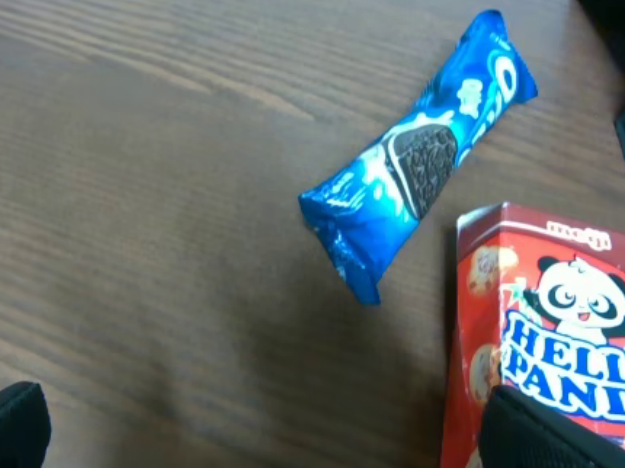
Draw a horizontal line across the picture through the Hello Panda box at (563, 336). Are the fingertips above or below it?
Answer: below
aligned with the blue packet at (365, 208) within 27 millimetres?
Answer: no
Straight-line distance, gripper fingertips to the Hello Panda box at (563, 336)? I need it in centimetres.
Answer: 11.9
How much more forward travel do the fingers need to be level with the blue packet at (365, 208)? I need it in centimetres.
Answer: 10.1
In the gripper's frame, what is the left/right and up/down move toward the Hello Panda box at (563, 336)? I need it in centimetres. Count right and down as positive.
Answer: 10.2, 2.5
